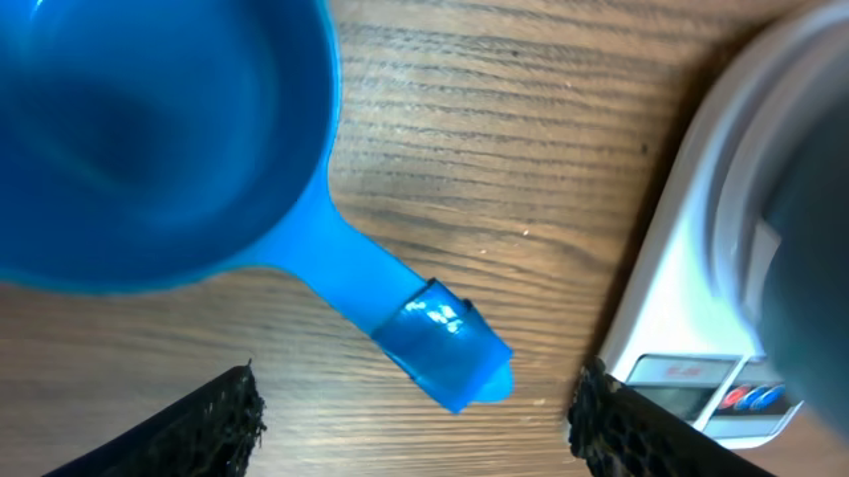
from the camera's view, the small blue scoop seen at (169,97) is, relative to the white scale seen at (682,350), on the left.
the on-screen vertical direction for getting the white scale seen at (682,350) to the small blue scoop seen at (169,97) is up
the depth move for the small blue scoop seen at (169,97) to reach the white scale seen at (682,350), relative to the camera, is farther
